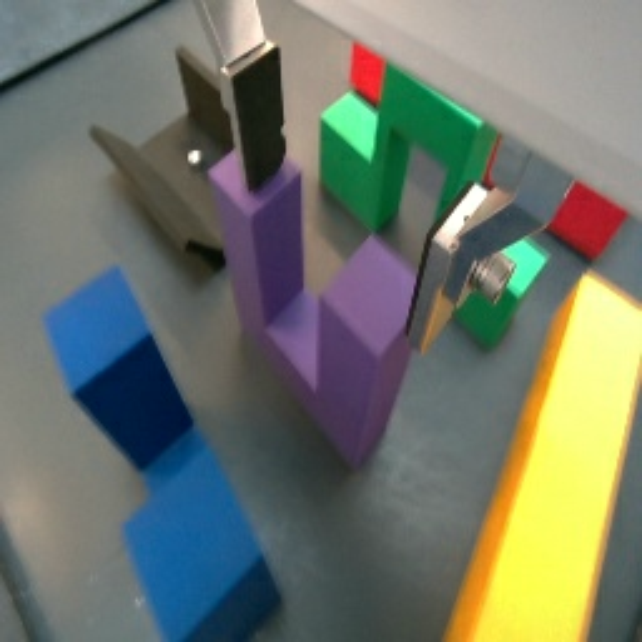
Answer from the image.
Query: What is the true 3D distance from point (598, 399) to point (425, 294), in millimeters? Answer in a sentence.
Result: distance from point (598, 399) to point (425, 294) is roughly 136mm
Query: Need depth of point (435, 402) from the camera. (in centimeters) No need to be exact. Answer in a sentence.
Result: Measured from the camera, point (435, 402) is 24cm away.
